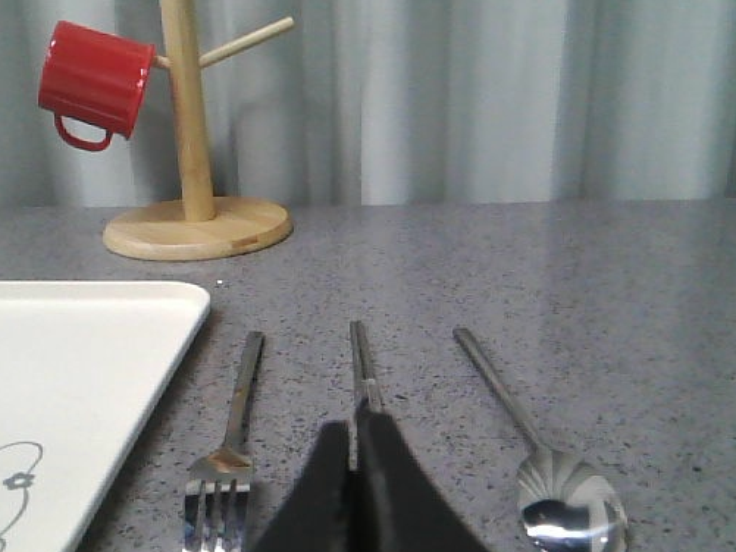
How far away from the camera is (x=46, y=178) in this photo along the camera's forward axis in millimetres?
685

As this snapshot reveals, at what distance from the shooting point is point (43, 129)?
66.9 centimetres

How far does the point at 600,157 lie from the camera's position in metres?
0.67

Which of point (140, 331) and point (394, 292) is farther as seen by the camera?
point (394, 292)

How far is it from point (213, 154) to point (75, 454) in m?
0.41

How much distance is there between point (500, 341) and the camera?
1.306ft

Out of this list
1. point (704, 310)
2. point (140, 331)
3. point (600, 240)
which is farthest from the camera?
point (600, 240)

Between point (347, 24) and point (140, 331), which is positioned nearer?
point (140, 331)

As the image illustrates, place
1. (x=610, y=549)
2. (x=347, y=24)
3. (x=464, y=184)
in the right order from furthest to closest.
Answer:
(x=464, y=184) > (x=347, y=24) > (x=610, y=549)

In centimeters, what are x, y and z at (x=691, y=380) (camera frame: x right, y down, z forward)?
(15.6, 5.1, 35.7)

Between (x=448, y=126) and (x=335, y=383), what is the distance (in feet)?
1.20

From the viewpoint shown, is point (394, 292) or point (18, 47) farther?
point (18, 47)

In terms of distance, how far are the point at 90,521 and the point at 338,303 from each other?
0.744ft

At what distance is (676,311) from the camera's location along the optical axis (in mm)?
434

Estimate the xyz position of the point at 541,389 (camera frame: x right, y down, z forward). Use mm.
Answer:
(83, 54, 350)

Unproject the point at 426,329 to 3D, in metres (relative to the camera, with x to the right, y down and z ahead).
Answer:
(0.033, 0.031, 0.413)

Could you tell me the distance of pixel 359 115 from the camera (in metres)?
0.65

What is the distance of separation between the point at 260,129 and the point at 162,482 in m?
0.42

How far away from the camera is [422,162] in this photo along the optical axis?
0.66 metres

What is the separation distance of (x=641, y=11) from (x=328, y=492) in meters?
0.63

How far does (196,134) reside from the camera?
0.56 meters

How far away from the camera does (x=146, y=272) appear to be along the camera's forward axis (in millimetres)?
504

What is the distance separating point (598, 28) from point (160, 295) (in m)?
0.43
